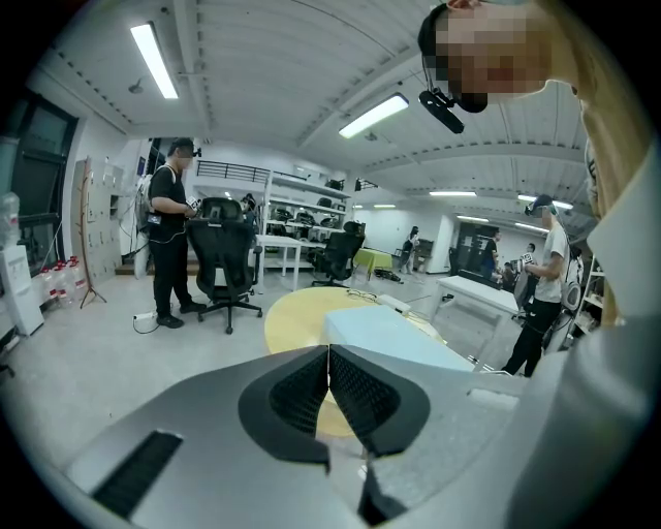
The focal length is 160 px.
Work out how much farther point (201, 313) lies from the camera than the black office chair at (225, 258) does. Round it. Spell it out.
Twenty-two centimetres
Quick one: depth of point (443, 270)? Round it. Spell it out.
Five hundred forty-seven centimetres
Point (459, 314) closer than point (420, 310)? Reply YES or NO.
YES
